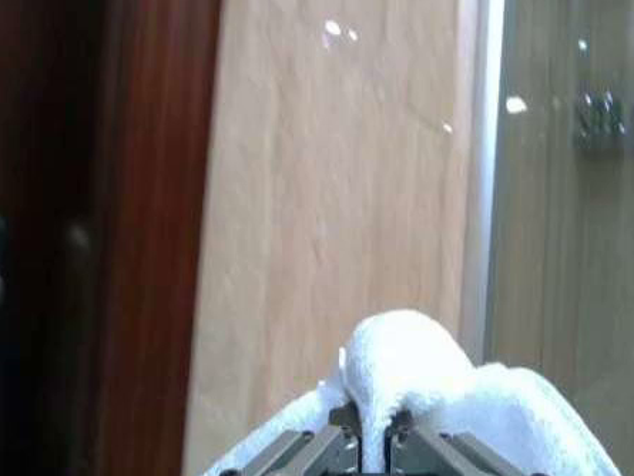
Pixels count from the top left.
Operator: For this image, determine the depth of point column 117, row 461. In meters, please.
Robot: Close to 0.300 m.
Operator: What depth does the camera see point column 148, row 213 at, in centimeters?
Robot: Roughly 31.5 cm.
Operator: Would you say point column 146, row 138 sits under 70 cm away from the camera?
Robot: Yep.
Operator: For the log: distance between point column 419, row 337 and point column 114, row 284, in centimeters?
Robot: Estimated: 20.3 cm.
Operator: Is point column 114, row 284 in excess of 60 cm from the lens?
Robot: Nope.
